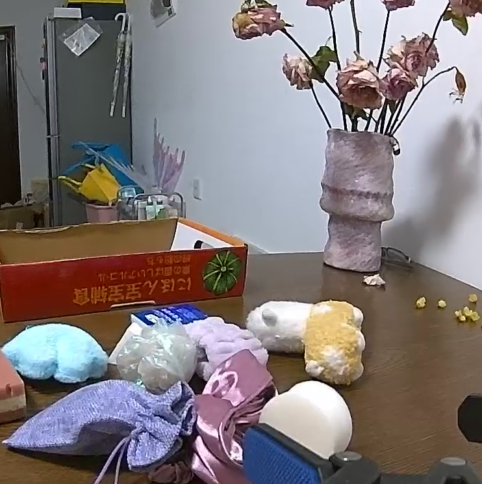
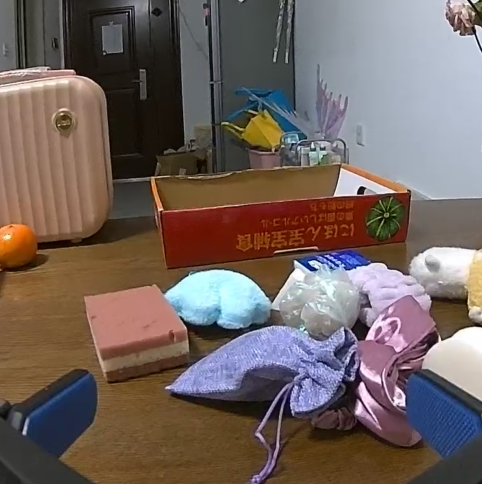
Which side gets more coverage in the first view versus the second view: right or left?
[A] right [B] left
[A] right
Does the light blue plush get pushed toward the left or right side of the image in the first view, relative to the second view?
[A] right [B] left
[B] left
